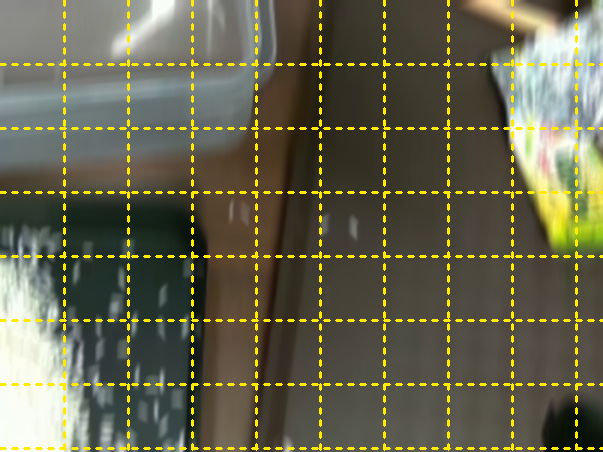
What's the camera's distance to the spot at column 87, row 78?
347 mm.

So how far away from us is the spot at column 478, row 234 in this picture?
345 mm.

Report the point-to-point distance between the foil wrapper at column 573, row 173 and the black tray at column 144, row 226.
252 mm.

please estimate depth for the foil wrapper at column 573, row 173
351 mm.

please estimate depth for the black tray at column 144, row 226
326 mm.

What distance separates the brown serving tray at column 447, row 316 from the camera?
331 mm.

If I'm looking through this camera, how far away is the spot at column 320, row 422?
309 mm.

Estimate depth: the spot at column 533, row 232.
349 mm.

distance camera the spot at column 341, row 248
335 mm.

